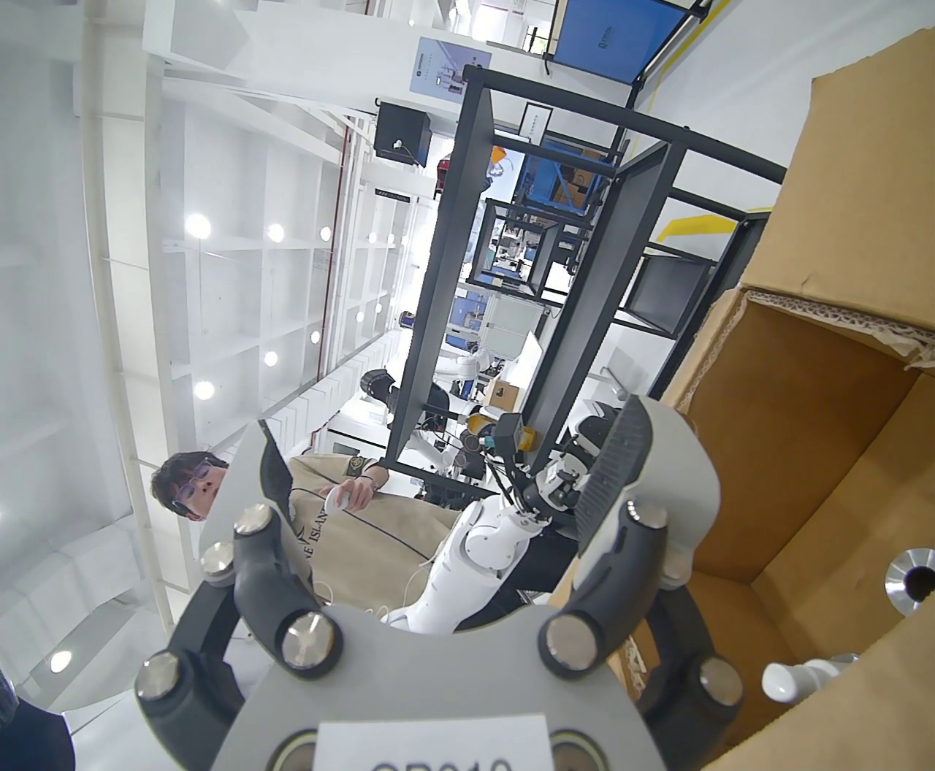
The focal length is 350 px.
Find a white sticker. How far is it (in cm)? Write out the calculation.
Location: (514, 742)
Endpoints: (316, 742), (549, 742)
Span in pixels = 549 - 316 = 233 px
Physical span ≈ 3.1 cm
Depth = focal length × physical span / span in pixels = 350 × 3.1 / 233 = 4.7 cm
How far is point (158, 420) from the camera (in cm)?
329.2
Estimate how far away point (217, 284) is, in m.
3.67
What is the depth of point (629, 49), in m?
2.42
